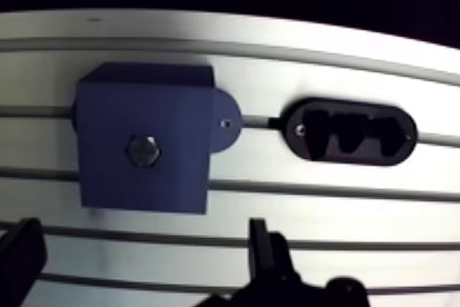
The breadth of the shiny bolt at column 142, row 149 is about 1.8 centimetres.
